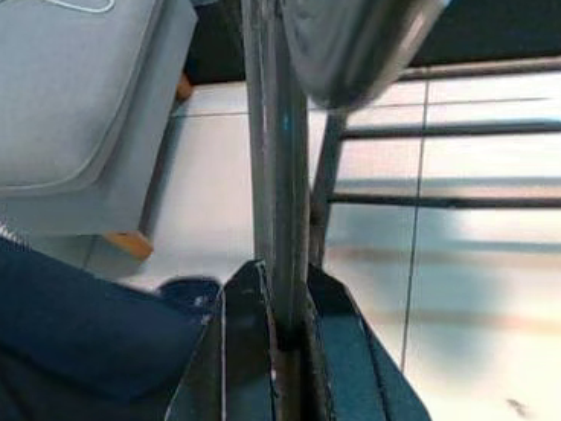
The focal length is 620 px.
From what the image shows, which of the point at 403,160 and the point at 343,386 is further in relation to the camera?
the point at 403,160

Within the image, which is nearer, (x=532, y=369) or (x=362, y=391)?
(x=362, y=391)

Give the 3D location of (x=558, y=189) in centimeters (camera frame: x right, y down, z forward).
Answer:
(37.2, -2.9, 85.4)

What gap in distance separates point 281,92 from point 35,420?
0.692ft

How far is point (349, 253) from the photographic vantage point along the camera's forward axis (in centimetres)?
89.9

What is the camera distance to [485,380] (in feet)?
2.471

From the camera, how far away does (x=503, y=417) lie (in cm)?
72.6

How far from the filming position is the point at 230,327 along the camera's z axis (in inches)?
3.17

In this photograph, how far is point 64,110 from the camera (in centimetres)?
74.4

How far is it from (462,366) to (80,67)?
612 millimetres

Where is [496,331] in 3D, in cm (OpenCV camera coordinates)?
(26.4, 14.8, 78.1)

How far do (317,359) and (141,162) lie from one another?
83.9 cm

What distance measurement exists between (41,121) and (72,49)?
119mm

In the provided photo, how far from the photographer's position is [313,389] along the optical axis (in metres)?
0.076

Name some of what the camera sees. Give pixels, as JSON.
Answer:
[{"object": "dark metal hanger", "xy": [266, 142]}]

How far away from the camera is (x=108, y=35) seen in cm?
79.8

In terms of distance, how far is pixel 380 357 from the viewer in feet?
0.259
